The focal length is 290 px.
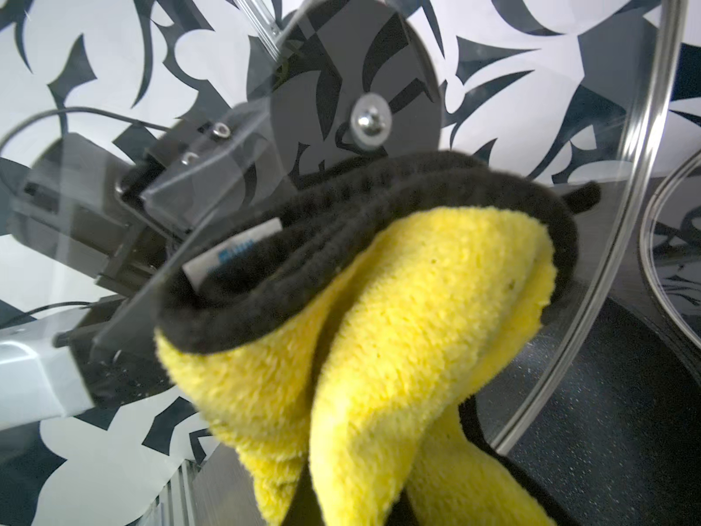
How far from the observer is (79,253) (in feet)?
0.570

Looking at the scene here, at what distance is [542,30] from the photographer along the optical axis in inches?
13.90

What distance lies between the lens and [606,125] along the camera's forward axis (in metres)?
0.375

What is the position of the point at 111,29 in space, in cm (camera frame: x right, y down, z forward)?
(-39.1, -35.9, 49.8)

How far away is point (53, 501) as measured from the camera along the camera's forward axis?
496mm

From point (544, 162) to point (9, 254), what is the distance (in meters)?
0.841

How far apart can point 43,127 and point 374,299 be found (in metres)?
0.657

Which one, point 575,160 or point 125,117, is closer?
point 575,160

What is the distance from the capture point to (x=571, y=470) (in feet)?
0.727

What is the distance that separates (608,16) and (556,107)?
0.100m

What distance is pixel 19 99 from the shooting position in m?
0.451

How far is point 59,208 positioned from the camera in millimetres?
164

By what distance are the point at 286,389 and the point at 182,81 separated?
2.201 ft

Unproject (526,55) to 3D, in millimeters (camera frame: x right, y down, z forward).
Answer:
(232, -253, 379)

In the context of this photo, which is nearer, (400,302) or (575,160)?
(400,302)

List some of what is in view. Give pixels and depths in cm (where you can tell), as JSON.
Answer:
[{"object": "yellow cloth", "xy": [408, 346], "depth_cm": 5.7}, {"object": "knob screw", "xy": [370, 120]}]

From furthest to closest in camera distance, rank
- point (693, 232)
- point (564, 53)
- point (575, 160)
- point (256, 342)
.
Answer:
point (575, 160), point (564, 53), point (693, 232), point (256, 342)

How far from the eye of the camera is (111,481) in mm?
535
